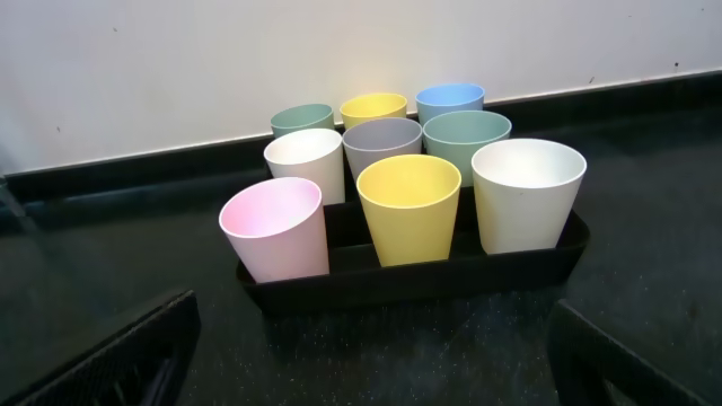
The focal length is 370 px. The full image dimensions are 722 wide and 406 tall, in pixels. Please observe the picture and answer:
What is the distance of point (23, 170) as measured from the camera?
22.71 inches

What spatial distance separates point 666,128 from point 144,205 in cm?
73.3

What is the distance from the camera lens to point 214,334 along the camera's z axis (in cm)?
30.6

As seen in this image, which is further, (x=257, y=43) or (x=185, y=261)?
(x=257, y=43)

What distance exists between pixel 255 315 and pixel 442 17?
1.411 ft

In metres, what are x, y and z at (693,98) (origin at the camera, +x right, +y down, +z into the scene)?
(0.491, -0.153, 0.526)

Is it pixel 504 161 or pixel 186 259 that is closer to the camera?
pixel 504 161

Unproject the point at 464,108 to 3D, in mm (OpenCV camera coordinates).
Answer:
(119, -103, 396)

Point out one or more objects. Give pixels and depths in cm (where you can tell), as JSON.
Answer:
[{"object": "yellow cup", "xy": [408, 209], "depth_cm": 25.9}, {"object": "pink cup", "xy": [276, 229]}, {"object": "black tray", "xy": [417, 283], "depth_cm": 28.7}, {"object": "white cup", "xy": [527, 192], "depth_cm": 26.3}]

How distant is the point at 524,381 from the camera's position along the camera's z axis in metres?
0.235

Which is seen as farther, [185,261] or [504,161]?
[185,261]

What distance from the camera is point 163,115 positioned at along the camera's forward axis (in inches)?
21.20

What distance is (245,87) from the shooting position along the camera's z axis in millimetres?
521

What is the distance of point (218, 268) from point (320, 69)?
0.995 feet

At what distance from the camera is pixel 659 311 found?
0.263 metres

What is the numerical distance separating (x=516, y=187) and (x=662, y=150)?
322 millimetres

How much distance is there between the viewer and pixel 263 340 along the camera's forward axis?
29.4cm

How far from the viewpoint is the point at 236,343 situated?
0.295 metres
